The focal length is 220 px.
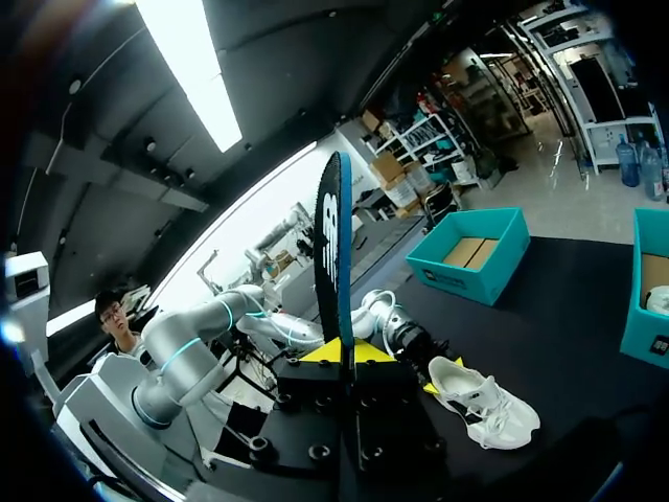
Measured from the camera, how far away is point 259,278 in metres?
1.688

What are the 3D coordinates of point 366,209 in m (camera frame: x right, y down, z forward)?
(0.306, -0.846, 3.811)

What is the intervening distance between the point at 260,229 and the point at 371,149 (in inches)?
120.74

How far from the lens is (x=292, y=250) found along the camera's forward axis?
441.1 cm

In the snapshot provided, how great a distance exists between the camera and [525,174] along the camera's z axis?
2.254m

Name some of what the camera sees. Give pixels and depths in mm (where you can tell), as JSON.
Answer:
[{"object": "insole", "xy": [335, 252]}, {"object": "sneaker", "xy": [486, 402], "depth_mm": 252}]

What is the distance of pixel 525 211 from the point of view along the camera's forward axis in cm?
178.2

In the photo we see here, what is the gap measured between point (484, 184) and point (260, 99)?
382.8cm

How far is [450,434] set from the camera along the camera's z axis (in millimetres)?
314

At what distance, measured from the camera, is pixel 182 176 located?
283.0 cm

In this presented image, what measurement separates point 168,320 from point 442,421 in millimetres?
614

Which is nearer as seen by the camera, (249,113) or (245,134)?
(249,113)

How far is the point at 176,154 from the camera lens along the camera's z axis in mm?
2209

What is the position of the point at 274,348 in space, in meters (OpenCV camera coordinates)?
(-0.786, 0.960, 2.085)

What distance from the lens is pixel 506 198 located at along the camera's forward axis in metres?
2.229

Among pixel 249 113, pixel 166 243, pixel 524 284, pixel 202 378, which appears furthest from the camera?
pixel 166 243

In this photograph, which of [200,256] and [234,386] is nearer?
[234,386]

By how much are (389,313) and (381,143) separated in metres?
4.849
